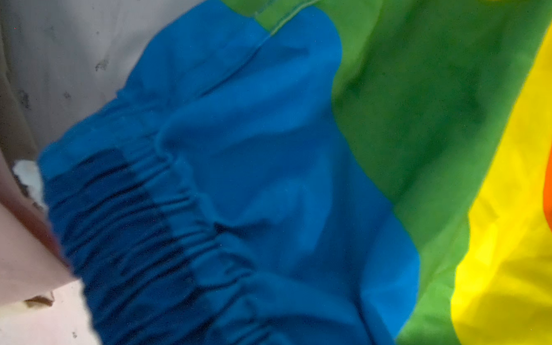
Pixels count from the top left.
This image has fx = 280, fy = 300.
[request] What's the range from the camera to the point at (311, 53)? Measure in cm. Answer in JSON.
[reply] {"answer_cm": 11.0}
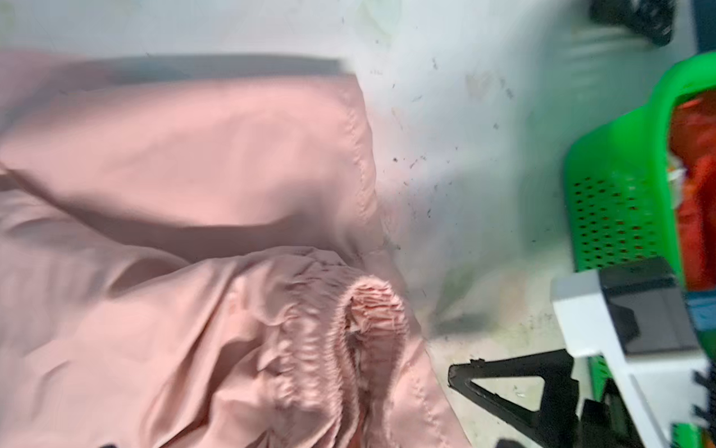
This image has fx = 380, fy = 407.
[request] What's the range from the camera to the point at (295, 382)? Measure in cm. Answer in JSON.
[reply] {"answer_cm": 21.1}
